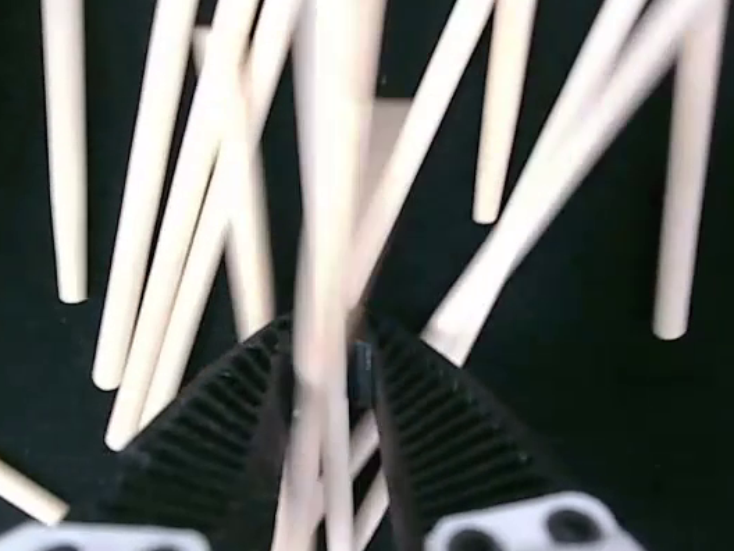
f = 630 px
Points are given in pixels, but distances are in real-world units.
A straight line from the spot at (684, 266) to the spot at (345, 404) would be 72 millimeters long.
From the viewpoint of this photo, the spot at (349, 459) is 137 millimeters away.
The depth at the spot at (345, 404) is 131 millimeters.
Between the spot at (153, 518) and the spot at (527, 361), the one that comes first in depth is the spot at (153, 518).
